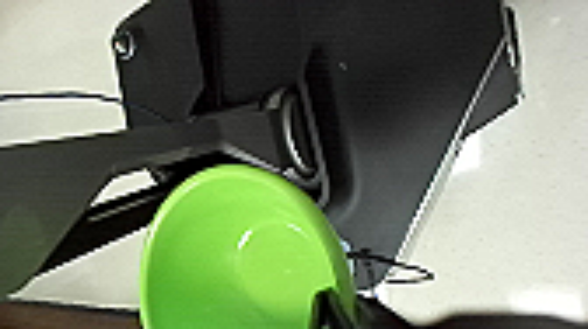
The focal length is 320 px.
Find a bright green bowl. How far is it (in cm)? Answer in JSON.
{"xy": [243, 250], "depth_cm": 18.8}
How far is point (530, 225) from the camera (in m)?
0.62
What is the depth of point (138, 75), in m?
0.61
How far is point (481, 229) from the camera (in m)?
0.66
